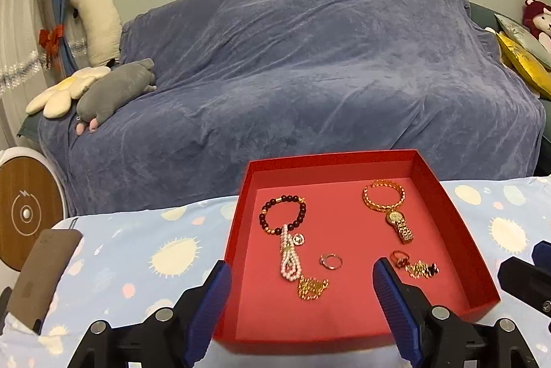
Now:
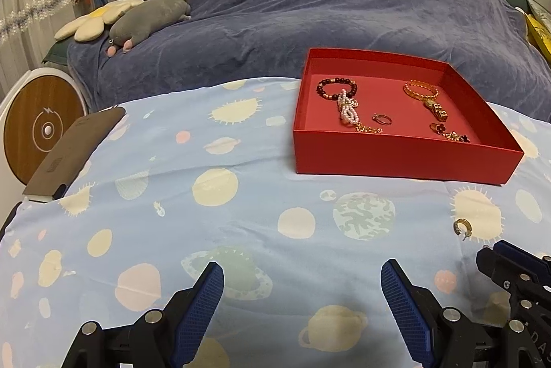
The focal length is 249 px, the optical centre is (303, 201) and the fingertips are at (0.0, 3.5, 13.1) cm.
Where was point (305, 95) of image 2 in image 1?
[241, 239]
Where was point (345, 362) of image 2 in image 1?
out of view
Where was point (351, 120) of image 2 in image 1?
[292, 276]
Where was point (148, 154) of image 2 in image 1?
[101, 305]
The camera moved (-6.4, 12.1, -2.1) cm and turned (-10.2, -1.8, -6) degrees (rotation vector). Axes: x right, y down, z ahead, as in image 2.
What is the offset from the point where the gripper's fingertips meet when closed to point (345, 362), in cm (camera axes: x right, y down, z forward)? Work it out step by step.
In image 1: out of view, so can't triangulate
Estimated depth ≈ 13.0 cm
Right of the camera ≈ 2.6 cm
Down from the camera ≈ 10.0 cm
Offset = (right, down, depth) - fingertips = (2.6, 10.0, 13.0) - (0.0, 3.5, 13.1) = (2.6, 6.5, -0.1) cm
Would closing now pinch that exact spot? no
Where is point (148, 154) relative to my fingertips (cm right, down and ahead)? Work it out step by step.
In image 1: (101, 305)
Lens distortion: too large to triangulate
Estimated depth ≈ 25.6 cm
Right of the camera ≈ -18.9 cm
Down from the camera ≈ -5.7 cm
Offset = (right, down, depth) - fingertips = (-18.9, -5.7, 25.6) - (0.0, 3.5, 13.1) = (-18.9, -9.2, 12.5) cm
Would closing now pinch that exact spot? no
